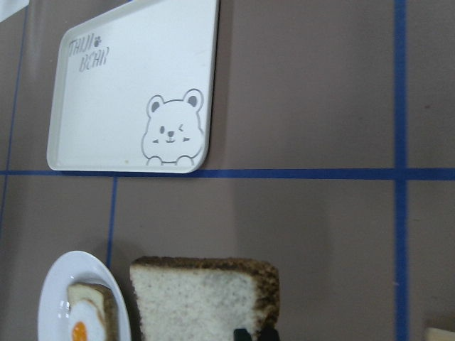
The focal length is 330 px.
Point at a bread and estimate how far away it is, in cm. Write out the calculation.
Location: (192, 298)
Edges: (136, 299), (279, 299)
Apparent size = 279 − 136 = 143 px
True size ≈ 7.6 cm
Distance = focal length × true size ÷ apparent size = 330 × 7.6 ÷ 143 = 17.5 cm
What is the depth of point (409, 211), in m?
0.278
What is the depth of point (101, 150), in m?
0.540
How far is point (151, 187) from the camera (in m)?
0.463
